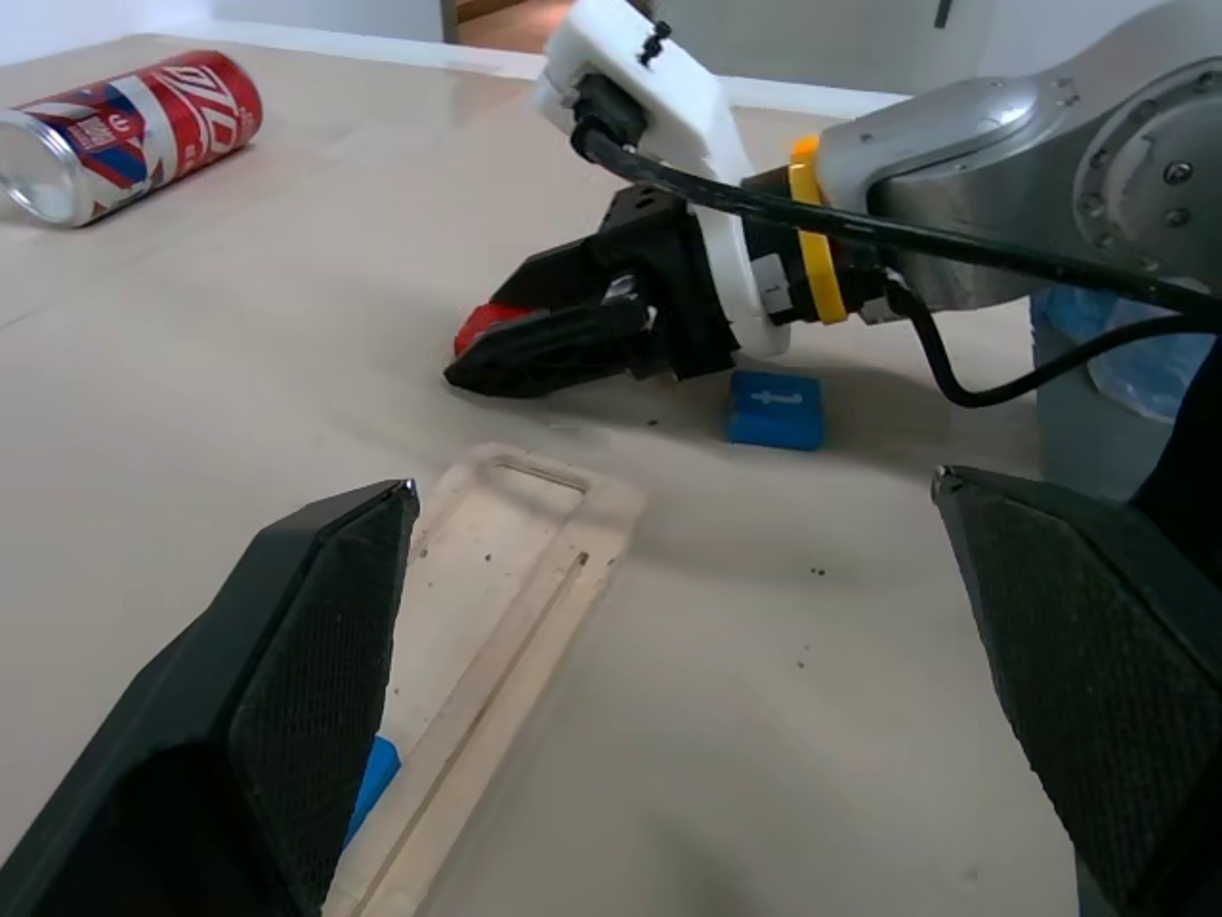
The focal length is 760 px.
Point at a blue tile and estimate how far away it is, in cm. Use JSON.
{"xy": [774, 411], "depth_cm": 24.8}
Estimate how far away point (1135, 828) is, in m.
0.065
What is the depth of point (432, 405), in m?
0.260
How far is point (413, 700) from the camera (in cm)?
17.1
